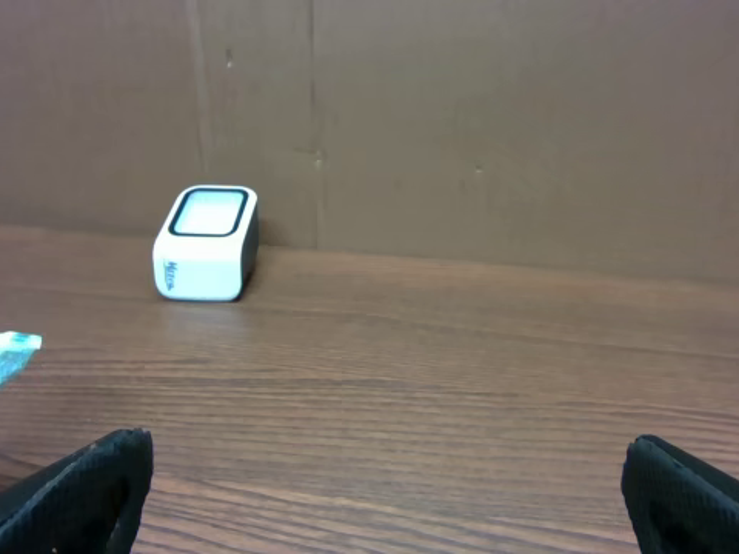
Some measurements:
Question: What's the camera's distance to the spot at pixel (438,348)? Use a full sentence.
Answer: By my estimate, the spot at pixel (438,348) is 0.451 m from the camera.

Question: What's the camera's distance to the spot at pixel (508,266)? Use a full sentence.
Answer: By my estimate, the spot at pixel (508,266) is 0.612 m from the camera.

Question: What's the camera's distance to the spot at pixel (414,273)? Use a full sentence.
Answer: By my estimate, the spot at pixel (414,273) is 0.594 m from the camera.

